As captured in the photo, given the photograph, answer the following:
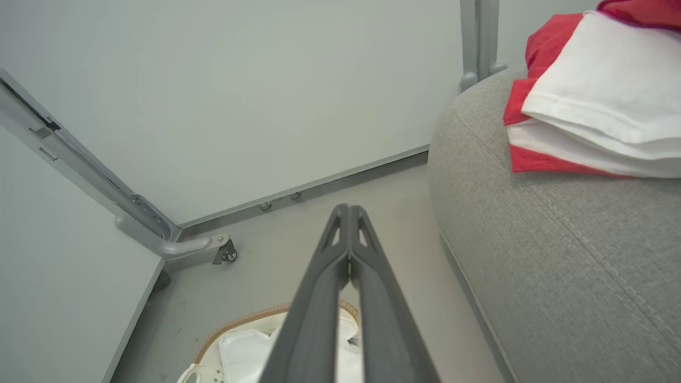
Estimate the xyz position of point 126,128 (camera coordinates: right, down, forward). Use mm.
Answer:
(-520, -153, 622)

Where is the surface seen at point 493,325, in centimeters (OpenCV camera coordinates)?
(19.3, 16.9, 31.9)

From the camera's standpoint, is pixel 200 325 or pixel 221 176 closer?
pixel 200 325

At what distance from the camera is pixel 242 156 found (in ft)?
2.287

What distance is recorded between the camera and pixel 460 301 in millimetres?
474

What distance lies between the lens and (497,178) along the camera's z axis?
0.842 ft

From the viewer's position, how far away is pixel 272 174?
0.744 m

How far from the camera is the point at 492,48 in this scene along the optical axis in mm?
563

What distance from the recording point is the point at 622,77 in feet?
0.560

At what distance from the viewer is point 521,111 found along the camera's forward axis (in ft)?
0.679

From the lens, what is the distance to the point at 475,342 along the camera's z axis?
1.382 ft

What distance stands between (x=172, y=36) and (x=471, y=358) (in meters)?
0.799

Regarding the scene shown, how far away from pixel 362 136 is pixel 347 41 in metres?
0.228

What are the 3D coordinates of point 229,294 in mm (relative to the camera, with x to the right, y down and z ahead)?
(-286, 271, 674)

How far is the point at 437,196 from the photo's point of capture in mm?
406

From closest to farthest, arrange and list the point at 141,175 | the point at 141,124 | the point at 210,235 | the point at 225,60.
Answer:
1. the point at 225,60
2. the point at 141,124
3. the point at 141,175
4. the point at 210,235

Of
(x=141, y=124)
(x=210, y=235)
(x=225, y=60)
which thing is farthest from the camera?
(x=210, y=235)

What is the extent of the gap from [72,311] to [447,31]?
0.963 metres

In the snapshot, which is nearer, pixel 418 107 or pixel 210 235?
pixel 418 107

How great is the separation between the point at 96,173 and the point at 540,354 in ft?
3.093

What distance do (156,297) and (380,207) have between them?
712mm

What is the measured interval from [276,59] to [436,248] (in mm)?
533

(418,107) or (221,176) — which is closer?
(418,107)
